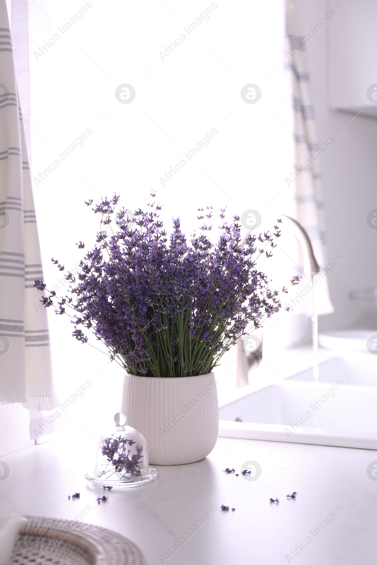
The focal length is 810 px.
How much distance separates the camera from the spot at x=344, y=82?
Roughly 1537 millimeters

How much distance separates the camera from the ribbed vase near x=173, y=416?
Roughly 1094 millimeters

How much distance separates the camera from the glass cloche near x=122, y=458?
Roughly 1063 millimeters

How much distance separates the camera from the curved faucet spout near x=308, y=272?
Roughly 1436 millimeters

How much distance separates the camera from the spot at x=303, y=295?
Roughly 1609 millimeters

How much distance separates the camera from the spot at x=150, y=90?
Roughly 1619 millimeters

